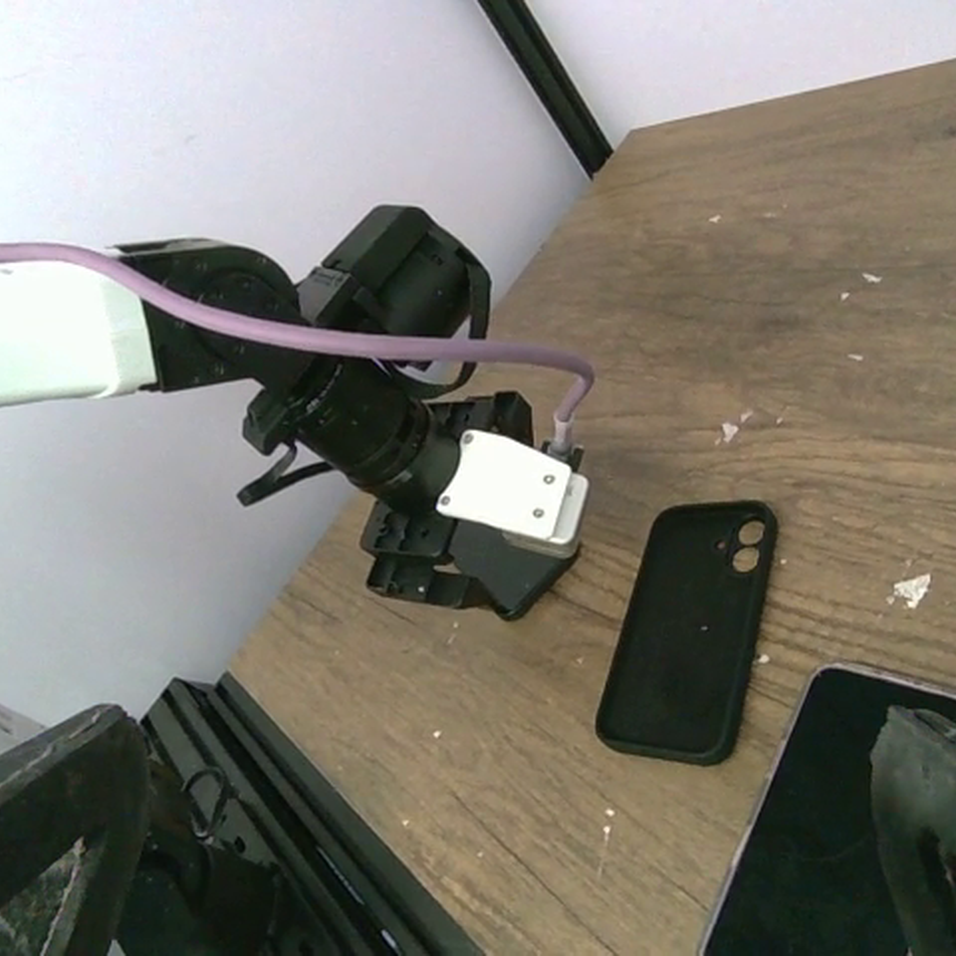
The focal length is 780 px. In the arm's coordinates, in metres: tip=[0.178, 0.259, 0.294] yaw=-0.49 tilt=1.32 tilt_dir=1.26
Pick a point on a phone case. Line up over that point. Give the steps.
Phone case: at (676, 686)
Spot straight below the gripper: below the picture
Gap right in the picture: about -0.082 m
Gap up in the picture: about 0.181 m
Picture right, in the arm's axes = (cos(yaw), sin(yaw)) = (cos(-0.49), sin(-0.49)) = (0.882, -0.471)
Picture up, in the arm's axes = (-sin(yaw), cos(yaw)) = (0.471, 0.882)
Move = gap right * picture right + gap up * picture up = -0.082 * (0.882, -0.471) + 0.181 * (0.471, 0.882) = (0.013, 0.198) m
Target = tip + move = (0.178, 0.259) + (0.013, 0.198) = (0.191, 0.457) m
Length of the move = sqrt(0.013^2 + 0.198^2) = 0.198 m
Lined up to begin with (within 0.02 m)? 0.198 >= 0.02, so no
